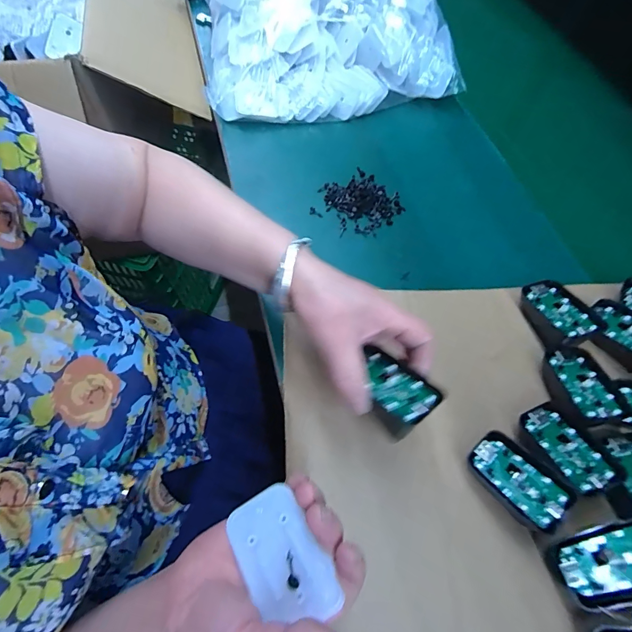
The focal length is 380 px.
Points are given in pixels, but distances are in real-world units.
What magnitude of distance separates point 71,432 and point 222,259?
15.8cm

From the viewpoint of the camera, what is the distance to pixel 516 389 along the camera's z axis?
1.161 ft

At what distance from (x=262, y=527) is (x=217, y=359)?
0.305 m

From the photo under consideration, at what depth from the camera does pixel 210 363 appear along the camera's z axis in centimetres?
49.4

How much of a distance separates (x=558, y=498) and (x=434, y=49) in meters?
0.528

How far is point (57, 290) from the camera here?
22.1 centimetres

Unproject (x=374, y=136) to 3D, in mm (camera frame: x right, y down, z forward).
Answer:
(79, -248, 506)

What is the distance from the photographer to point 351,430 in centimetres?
33.8

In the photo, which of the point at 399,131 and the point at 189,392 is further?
the point at 399,131

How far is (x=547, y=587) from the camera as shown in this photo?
0.293 metres

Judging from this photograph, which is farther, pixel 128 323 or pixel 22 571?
pixel 128 323

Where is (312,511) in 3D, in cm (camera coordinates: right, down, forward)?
(-0.3, 10.4, 20.7)

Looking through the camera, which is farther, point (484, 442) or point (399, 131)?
point (399, 131)

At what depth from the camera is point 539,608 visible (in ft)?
0.945

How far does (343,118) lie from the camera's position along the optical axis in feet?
1.678

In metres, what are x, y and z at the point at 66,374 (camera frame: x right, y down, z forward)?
(-0.150, 0.034, 0.222)

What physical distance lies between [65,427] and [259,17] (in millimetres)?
532

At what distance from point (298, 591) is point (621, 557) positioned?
0.233 m

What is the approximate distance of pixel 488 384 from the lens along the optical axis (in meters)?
0.353

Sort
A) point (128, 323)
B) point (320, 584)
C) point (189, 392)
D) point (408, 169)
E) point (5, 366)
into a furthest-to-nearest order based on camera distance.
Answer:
point (408, 169)
point (189, 392)
point (128, 323)
point (320, 584)
point (5, 366)

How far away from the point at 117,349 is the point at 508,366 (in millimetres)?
338

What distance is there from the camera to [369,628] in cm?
28.2

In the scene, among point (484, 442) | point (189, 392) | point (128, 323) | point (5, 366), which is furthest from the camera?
point (189, 392)
